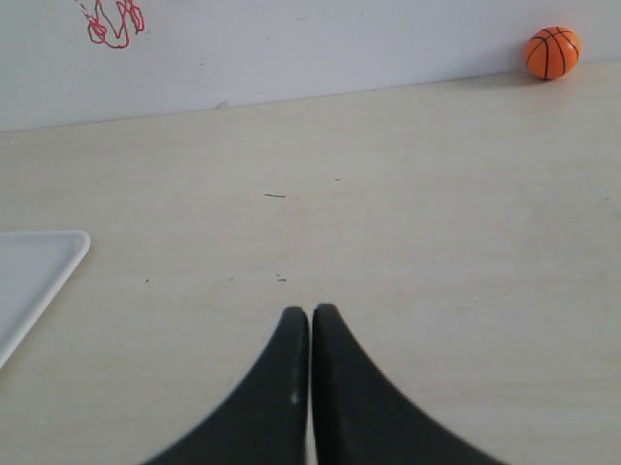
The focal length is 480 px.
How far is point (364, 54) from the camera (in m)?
0.641
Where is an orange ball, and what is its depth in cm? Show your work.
Position in the image: (552, 51)
Edges: (536, 34), (569, 72)
Span in the image = sqrt((569 - 536)^2 + (72 - 34)^2) = 50 px
True span: about 6.1 cm
Depth = focal length * true span / span in the image = 480 * 6.1 / 50 = 58.6 cm
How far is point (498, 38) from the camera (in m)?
0.621
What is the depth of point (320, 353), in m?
0.093
